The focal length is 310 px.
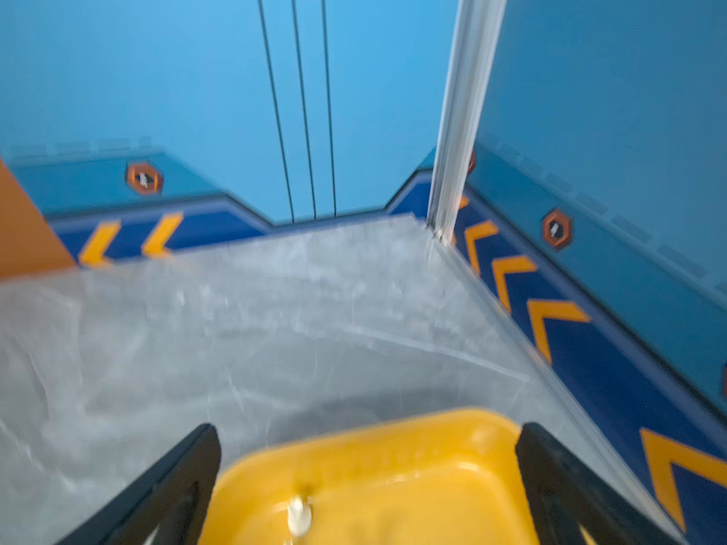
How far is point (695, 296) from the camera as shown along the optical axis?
0.780 feet

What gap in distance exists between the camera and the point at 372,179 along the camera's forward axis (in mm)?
515

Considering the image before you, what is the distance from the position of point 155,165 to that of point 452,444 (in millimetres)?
470

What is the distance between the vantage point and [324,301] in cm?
41.1

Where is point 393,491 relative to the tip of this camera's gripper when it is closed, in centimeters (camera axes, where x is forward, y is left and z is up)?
(16.3, -2.5, -12.2)

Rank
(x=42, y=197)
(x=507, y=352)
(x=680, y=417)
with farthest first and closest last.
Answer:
(x=42, y=197)
(x=507, y=352)
(x=680, y=417)

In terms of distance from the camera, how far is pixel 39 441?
0.946 feet

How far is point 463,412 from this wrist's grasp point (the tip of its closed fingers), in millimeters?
172

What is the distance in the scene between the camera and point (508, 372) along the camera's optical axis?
1.111 feet

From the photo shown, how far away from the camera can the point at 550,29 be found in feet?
1.034

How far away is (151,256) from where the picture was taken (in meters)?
0.490

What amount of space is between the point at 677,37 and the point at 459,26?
0.253 m

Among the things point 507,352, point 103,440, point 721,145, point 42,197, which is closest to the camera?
point 721,145

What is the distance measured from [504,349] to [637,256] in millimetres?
156

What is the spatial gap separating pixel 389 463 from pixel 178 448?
0.703ft

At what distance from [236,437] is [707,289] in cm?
40.7

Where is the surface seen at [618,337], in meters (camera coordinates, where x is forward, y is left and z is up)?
(0.303, -0.255, -0.060)

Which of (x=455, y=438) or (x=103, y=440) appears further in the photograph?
(x=103, y=440)

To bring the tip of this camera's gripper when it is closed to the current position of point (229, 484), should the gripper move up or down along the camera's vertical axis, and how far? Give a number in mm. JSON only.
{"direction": "down", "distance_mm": 84}

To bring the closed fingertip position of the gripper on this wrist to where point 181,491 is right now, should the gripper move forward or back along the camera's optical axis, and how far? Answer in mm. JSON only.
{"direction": "back", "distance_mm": 17}

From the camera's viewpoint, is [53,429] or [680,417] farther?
[53,429]

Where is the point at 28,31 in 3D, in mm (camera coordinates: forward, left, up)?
(306, 336, 228)

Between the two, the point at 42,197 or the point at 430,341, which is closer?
the point at 430,341

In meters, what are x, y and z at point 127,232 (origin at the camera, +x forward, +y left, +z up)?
(0.457, 0.348, 0.056)

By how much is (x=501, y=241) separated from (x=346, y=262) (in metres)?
0.232

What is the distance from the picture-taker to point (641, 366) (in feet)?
0.940

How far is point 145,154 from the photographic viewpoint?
15.81 inches
